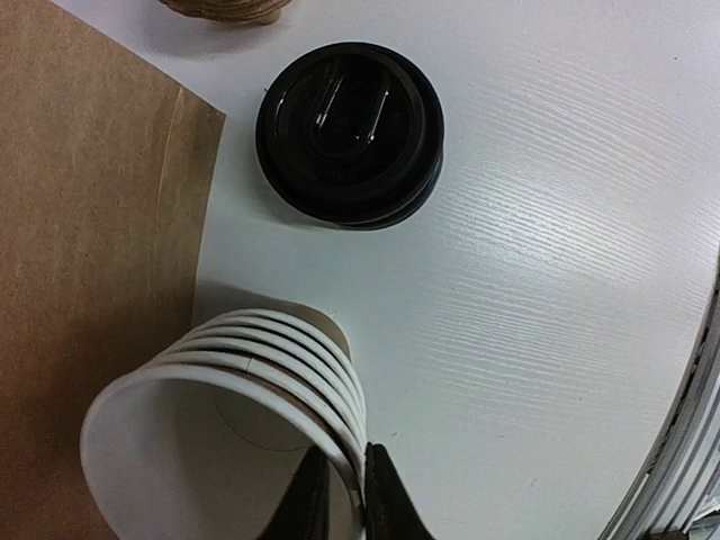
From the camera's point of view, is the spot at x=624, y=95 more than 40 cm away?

No

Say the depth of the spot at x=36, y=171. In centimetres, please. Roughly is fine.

9

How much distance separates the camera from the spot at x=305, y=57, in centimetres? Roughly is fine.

16

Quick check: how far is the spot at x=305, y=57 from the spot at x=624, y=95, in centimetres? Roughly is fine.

23

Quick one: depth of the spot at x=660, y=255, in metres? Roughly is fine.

0.22

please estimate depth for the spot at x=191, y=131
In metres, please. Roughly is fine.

0.20

